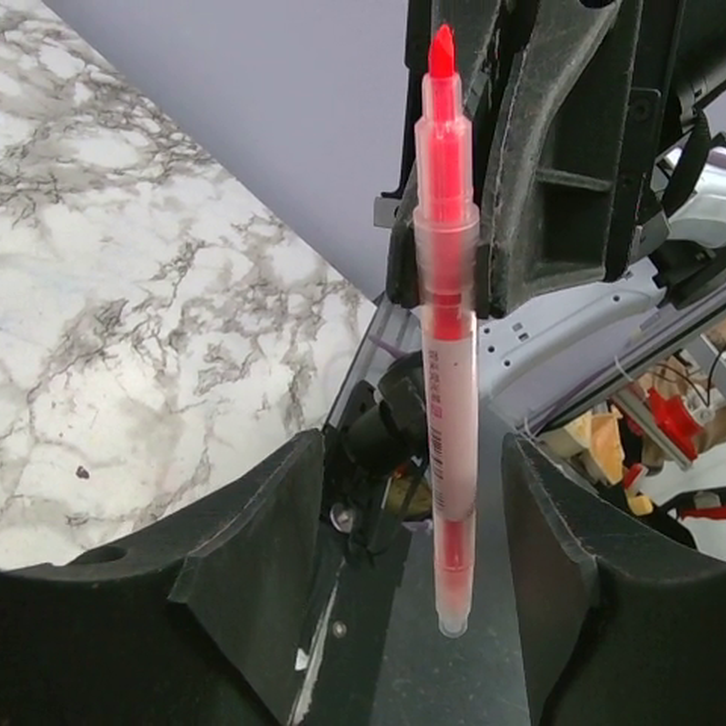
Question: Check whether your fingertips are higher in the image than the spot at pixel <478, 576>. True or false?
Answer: true

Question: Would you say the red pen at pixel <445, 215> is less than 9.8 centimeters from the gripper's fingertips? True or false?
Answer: true

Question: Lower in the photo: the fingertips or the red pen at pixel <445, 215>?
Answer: the fingertips

